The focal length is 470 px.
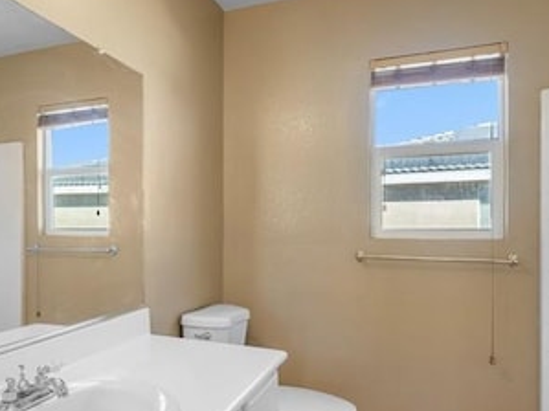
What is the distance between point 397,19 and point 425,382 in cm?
179

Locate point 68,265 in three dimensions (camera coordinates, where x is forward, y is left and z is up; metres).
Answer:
(1.45, 0.68, -0.20)

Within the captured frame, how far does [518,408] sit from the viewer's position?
2313 mm

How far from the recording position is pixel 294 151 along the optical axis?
2618mm

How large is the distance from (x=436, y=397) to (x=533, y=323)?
547 millimetres

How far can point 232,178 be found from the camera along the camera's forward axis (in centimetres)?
270

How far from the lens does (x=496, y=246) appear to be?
7.80 feet

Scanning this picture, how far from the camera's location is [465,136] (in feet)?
8.11

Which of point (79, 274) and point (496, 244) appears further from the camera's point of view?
point (496, 244)

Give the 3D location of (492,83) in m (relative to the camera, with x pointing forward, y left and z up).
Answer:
(2.47, -0.99, 0.56)

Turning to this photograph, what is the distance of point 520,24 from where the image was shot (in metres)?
2.41

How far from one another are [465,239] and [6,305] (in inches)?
79.6

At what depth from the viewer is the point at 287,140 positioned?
263 centimetres

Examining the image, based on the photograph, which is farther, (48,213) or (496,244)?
(496,244)

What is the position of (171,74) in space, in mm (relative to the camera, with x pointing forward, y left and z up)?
(2131, 487, 595)

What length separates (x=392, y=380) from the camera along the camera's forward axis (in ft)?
8.02

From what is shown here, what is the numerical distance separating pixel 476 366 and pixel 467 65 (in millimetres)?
1417

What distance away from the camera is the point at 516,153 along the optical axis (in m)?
2.38

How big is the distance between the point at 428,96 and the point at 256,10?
1047mm

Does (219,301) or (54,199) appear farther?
(219,301)

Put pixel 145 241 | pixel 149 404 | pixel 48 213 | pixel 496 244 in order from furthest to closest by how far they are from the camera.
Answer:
pixel 496 244 → pixel 145 241 → pixel 48 213 → pixel 149 404

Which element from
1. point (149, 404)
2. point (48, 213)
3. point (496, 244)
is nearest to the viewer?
point (149, 404)

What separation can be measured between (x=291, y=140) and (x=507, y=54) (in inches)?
41.1
